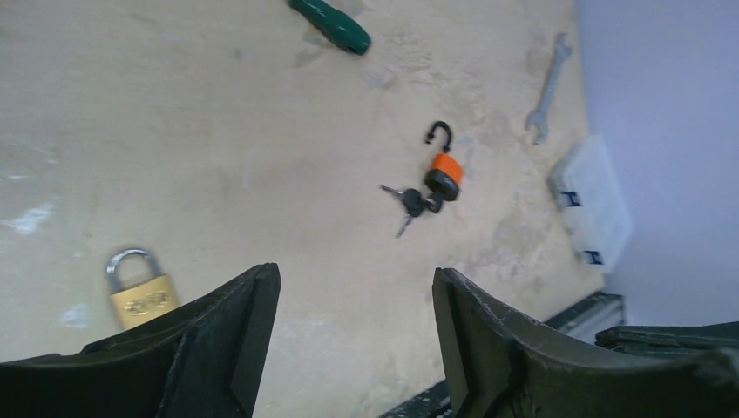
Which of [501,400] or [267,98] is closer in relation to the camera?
[501,400]

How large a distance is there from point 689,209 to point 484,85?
0.428 meters

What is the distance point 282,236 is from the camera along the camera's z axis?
1.111 feet

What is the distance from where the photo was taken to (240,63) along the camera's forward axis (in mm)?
321

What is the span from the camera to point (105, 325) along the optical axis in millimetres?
260

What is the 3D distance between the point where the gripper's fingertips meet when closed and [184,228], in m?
0.202

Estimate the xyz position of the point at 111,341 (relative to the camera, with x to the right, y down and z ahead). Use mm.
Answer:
(-54, 26, 76)

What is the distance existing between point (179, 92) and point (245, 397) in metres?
0.263

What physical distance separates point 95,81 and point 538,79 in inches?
22.91

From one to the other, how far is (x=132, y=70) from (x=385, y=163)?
240mm

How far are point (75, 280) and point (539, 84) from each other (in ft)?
2.083

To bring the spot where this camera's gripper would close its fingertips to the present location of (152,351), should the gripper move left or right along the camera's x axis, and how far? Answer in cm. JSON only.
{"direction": "left", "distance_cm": 3.1}

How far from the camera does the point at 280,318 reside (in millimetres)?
335

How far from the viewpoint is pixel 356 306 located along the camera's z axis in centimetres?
38.2

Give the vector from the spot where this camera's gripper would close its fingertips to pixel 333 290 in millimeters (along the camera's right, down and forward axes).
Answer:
(-33, 52, 218)

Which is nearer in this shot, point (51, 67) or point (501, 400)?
point (501, 400)

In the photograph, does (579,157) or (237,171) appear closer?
(237,171)

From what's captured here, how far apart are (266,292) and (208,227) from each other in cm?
19.9

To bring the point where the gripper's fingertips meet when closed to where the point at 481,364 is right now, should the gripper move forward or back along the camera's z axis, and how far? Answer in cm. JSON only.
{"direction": "back", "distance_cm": 6.3}

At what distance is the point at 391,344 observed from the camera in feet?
1.336

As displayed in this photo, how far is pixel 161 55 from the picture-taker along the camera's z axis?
0.286 meters

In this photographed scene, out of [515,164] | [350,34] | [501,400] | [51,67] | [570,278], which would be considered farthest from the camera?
[570,278]

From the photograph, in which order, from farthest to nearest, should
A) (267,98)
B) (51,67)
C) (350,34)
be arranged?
(350,34) > (267,98) > (51,67)

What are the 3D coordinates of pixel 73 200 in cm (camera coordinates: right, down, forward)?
(-20.6, -0.8, 25.2)

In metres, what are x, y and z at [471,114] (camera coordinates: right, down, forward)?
(0.127, -0.130, 0.496)

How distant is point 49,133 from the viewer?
246mm

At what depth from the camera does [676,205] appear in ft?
2.086
